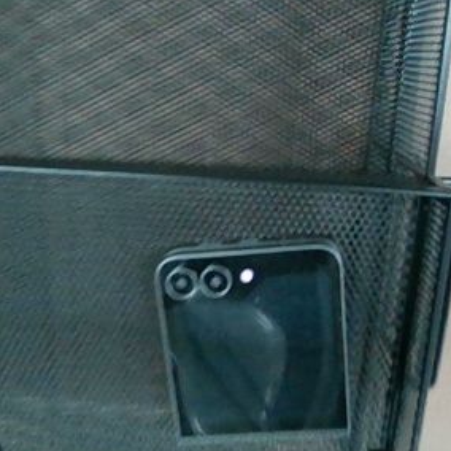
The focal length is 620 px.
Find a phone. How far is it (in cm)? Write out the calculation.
Position in the image: (253, 329)
Endpoints: (165, 344), (345, 336)
Apparent span = √((345 − 165)² + (344 − 336)²) = 180 px
True span ≈ 7.2 cm
Distance = focal length × true span / apparent span = 620 × 7.2 / 180 = 24.8 cm
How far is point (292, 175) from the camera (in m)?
0.224
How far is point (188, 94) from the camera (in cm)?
35.2
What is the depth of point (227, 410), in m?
0.252
